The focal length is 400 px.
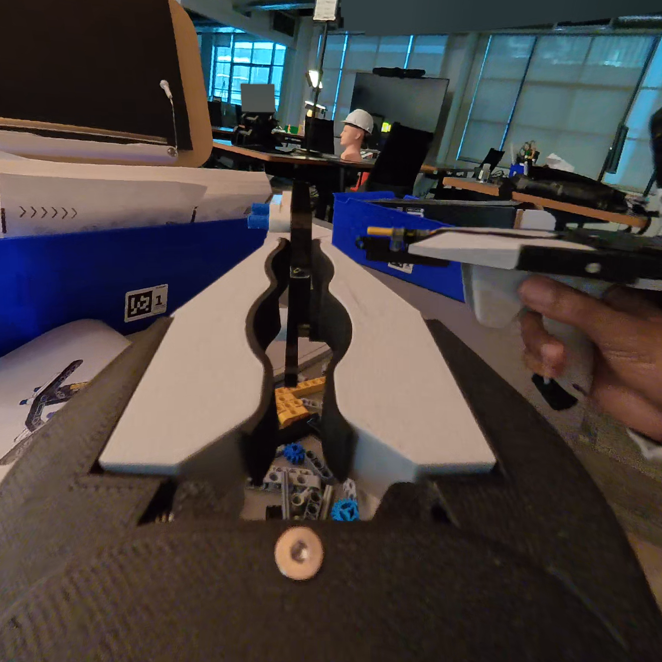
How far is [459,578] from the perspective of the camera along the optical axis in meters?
0.054

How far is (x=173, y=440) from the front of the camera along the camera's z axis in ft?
0.227

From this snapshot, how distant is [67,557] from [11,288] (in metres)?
0.272

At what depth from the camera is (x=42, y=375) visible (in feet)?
0.838

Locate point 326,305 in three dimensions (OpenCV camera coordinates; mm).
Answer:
(-2, -8, 107)

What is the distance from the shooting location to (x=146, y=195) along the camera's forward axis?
292 millimetres

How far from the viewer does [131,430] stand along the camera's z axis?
0.230 ft

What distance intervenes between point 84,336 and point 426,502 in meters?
0.294

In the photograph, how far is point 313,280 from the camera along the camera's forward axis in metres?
0.135

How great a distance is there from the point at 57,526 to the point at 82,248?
0.896 ft

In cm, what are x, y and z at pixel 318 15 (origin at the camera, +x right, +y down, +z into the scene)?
(-9.7, -225.3, 257.4)

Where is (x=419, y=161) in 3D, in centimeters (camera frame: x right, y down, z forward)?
(59.4, -119.0, 268.5)

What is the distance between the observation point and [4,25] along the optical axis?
1.129 feet

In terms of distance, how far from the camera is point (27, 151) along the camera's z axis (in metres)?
0.363

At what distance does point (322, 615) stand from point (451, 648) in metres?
0.014

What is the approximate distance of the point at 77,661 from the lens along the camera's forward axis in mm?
45

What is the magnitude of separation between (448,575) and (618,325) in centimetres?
24.4
